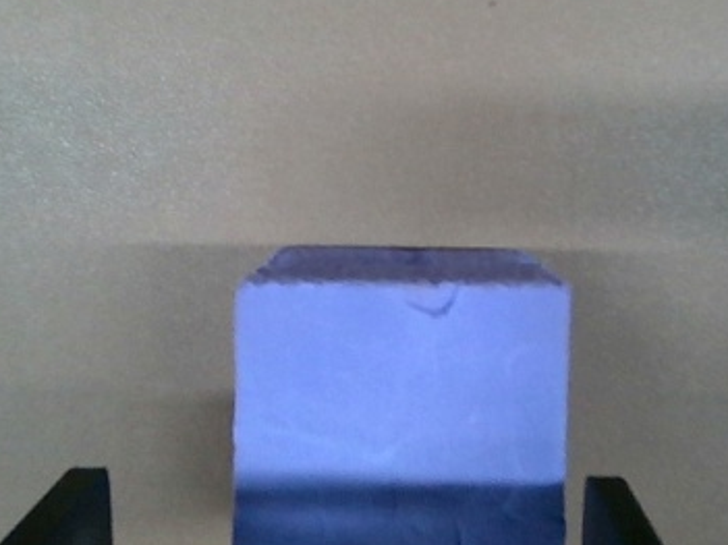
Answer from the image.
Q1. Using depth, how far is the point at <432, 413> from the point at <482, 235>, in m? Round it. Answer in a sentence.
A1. The segment joining the point at <432, 413> and the point at <482, 235> has a length of 0.07 meters.

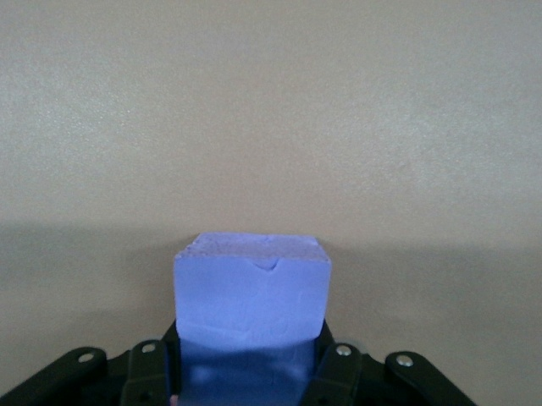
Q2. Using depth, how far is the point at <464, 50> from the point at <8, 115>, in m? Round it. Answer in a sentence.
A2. The segment joining the point at <464, 50> and the point at <8, 115> has a length of 0.24 meters.

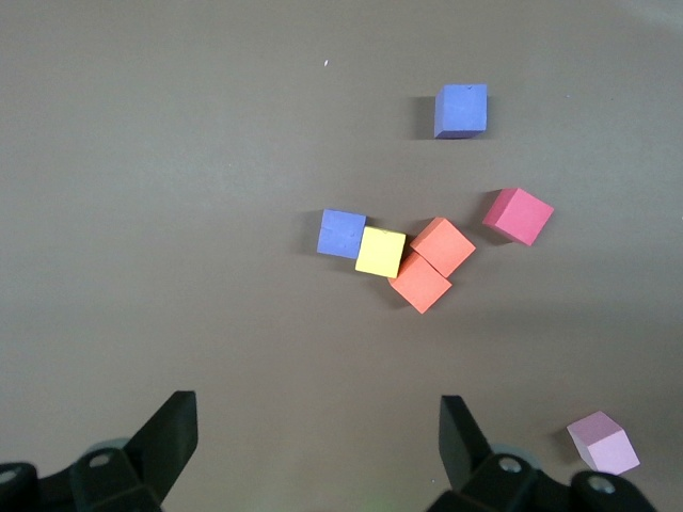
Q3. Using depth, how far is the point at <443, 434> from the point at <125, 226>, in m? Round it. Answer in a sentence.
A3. The segment joining the point at <443, 434> and the point at <125, 226> has a length of 0.63 meters.

